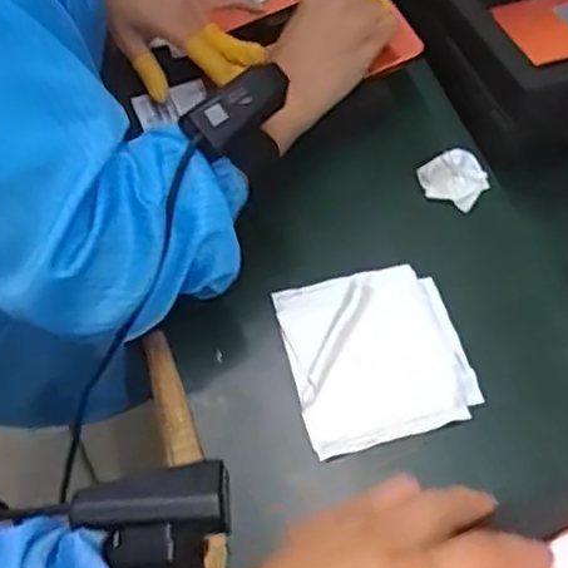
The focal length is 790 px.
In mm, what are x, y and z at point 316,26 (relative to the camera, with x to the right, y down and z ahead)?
(22, -172, 512)

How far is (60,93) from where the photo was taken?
14.98 inches

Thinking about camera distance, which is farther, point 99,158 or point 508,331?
point 508,331

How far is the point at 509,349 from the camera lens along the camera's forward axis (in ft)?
1.719

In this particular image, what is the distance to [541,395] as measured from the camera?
0.510 meters

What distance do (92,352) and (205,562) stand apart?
1.092 feet

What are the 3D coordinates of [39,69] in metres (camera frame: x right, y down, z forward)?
(-0.117, -0.103, 0.369)

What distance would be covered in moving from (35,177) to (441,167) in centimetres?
28.6

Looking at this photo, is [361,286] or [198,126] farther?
[361,286]

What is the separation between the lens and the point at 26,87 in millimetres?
370

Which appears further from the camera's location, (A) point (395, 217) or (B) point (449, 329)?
(A) point (395, 217)

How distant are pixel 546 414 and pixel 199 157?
0.268 m

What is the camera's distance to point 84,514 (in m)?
0.356

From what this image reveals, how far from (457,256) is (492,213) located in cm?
4.0

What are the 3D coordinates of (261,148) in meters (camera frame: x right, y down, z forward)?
(-0.015, -0.090, 0.518)

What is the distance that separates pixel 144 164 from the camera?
0.434 metres

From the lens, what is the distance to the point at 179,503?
0.357 metres

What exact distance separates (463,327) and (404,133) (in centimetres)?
14.6

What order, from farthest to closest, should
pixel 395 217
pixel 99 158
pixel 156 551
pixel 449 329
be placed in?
pixel 395 217, pixel 449 329, pixel 99 158, pixel 156 551

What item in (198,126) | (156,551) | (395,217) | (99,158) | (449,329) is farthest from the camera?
(395,217)

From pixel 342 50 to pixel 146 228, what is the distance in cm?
19.7

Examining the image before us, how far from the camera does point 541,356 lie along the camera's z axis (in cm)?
51.7

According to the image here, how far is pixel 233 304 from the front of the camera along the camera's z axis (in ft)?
1.660
